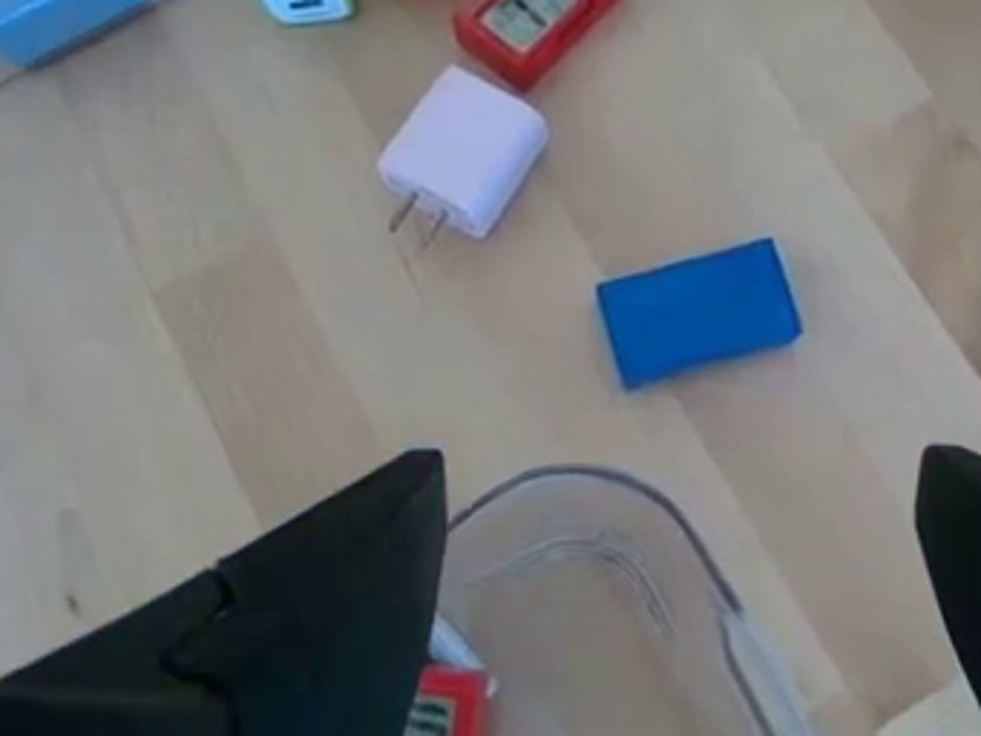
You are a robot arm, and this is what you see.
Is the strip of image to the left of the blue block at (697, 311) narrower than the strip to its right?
no
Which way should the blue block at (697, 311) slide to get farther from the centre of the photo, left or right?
right
